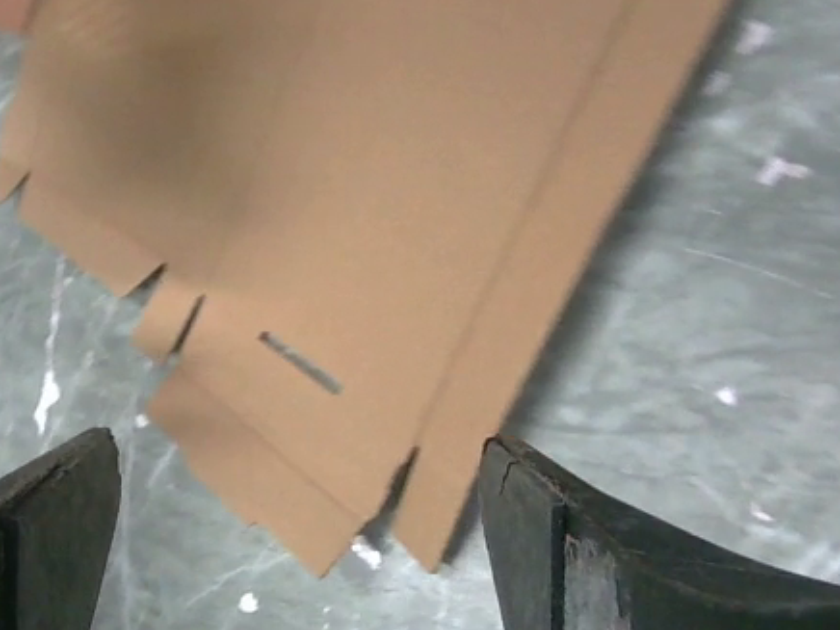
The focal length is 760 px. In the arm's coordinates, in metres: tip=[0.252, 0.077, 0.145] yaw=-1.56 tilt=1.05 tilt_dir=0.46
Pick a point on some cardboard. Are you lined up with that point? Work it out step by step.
Cardboard: pixel (372, 116)
Where the gripper would land if it went straight down: (558, 408)
Error right in the picture ≈ -0.074 m
Error up in the picture ≈ 0.113 m
Picture right, in the arm's axes = (cos(yaw), sin(yaw)) = (cos(-1.56), sin(-1.56)) = (0.011, -1.000)
Picture up, in the arm's axes = (-sin(yaw), cos(yaw)) = (1.000, 0.011)
Move = error right · picture right + error up · picture up = -0.074 · (0.011, -1.000) + 0.113 · (1.000, 0.011) = (0.112, 0.075) m
New position = tip + move = (0.252, 0.077) + (0.112, 0.075) = (0.364, 0.152) m
Distance to move = √(0.112² + 0.075²) = 0.135 m
Lined up (within 0.02 m)? 0.135 ≥ 0.02, so no
